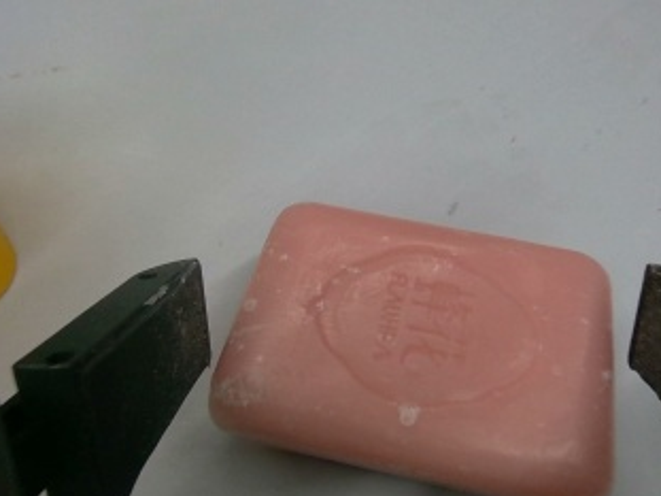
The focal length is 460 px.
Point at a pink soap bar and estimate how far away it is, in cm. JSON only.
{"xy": [417, 358], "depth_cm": 8.7}
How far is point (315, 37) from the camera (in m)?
0.179
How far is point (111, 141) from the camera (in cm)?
15.1
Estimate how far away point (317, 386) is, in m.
0.084
